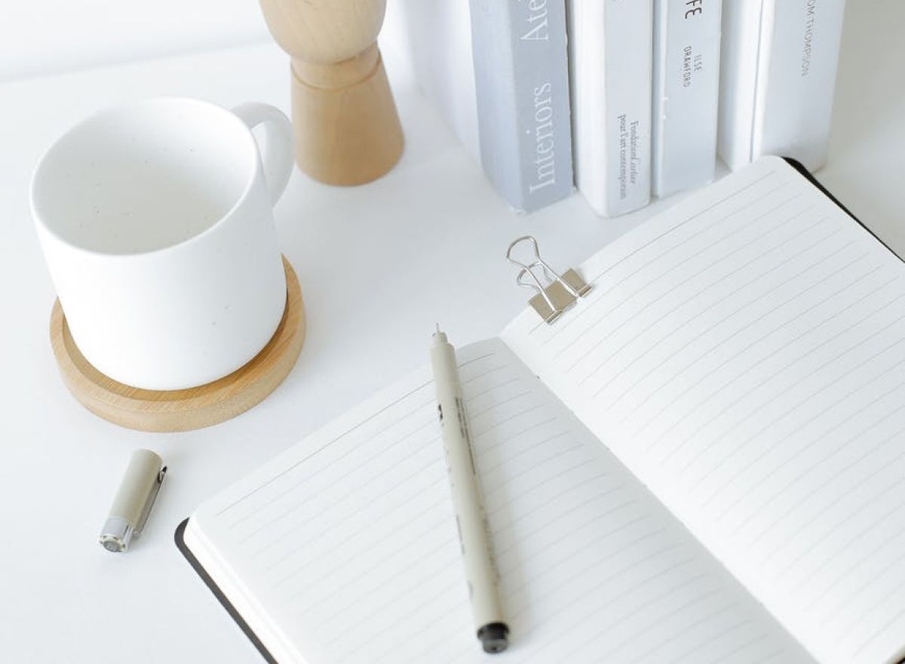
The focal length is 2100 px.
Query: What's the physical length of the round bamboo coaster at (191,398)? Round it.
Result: 9 centimetres.
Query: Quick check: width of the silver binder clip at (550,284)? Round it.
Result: 2 centimetres.
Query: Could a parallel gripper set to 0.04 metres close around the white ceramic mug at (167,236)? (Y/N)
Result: N.
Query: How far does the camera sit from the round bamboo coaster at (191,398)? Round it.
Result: 81 centimetres.
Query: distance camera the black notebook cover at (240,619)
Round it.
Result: 74 centimetres.
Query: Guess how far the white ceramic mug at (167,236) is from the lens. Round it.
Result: 85 centimetres.
